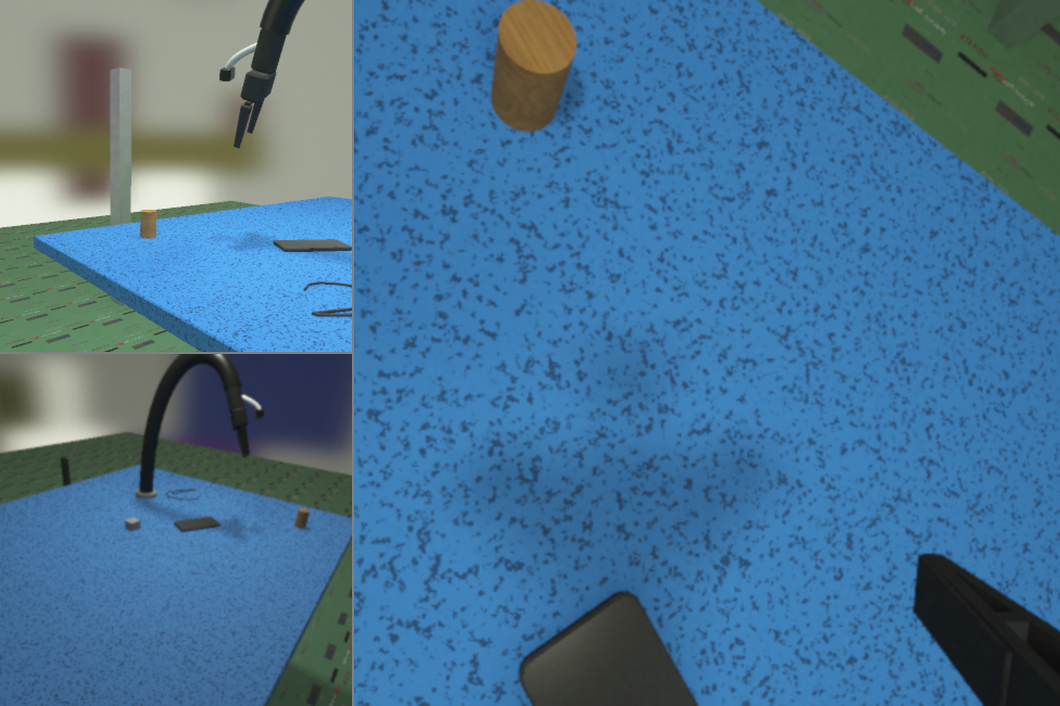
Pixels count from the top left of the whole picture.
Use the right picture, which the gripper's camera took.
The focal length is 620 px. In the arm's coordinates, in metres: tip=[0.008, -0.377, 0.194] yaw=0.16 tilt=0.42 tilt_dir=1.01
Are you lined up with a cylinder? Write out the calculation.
Cylinder: at (531, 65)
Spot straight below the gripper: (515, 485)
Error right in the image ≈ -0.006 m, after correcting for the viewing angle (in raw pixels, the point is right of the landing spot)
Error up in the image ≈ 0.209 m
Image right, in the arm's axes = (cos(yaw), sin(yaw)) = (cos(0.16), sin(0.16)) = (0.987, 0.159)
Image up, in the arm's axes = (-sin(yaw), cos(yaw)) = (-0.159, 0.987)
Move = error right × image right + error up × image up = -0.006 × (0.987, 0.159) + 0.209 × (-0.159, 0.987) = (-0.039, 0.205) m
Goal = tip + move = (0.008, -0.377) + (-0.039, 0.205) = (-0.031, -0.172) m
Length of the move = √((-0.039)² + 0.205²) = 0.209 m
Lined up (within 0.02 m)? 0.209 ≥ 0.02, so no
